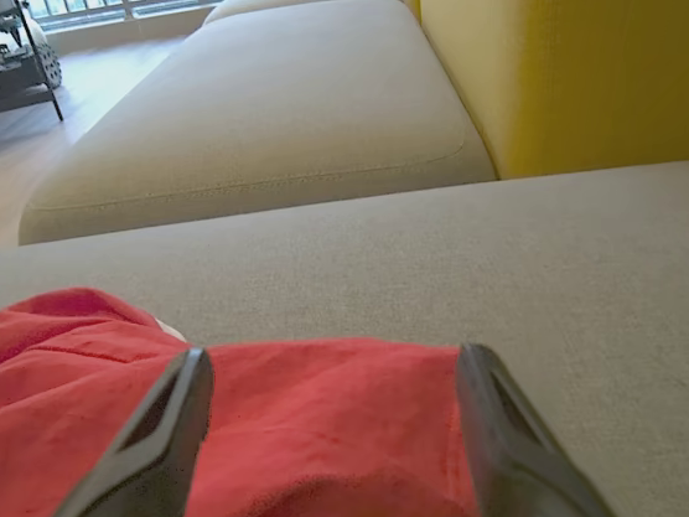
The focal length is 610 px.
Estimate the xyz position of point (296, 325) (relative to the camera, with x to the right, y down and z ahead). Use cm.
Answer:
(-2.6, 3.7, 33.0)

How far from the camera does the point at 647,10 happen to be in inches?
21.66

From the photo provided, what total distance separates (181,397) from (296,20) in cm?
139.3

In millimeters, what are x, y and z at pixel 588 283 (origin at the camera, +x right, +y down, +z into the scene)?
(132, 14, 334)

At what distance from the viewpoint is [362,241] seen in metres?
0.413

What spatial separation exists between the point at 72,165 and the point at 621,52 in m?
0.607

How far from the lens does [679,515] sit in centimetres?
21.2

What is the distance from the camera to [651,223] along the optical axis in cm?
38.8

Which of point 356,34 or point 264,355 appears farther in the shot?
point 356,34

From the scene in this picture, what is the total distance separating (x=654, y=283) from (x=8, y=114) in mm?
2886

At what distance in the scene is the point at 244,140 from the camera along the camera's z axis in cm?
71.5

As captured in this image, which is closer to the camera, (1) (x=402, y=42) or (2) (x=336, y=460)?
(2) (x=336, y=460)

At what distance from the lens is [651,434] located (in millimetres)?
243

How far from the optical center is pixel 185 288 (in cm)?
38.2

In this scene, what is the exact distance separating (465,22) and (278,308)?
2.109 feet

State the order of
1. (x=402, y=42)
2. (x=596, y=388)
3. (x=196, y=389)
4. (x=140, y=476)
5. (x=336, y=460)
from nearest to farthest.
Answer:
(x=140, y=476) → (x=196, y=389) → (x=336, y=460) → (x=596, y=388) → (x=402, y=42)

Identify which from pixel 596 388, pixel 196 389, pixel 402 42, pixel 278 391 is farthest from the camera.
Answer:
pixel 402 42

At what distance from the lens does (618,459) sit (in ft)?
0.767

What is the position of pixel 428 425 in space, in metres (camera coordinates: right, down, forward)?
(0.031, 0.063, 0.224)

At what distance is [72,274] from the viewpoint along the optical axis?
17.03 inches

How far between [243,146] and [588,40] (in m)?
0.366

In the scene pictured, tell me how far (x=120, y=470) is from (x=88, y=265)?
1.307ft

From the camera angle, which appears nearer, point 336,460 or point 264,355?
point 336,460
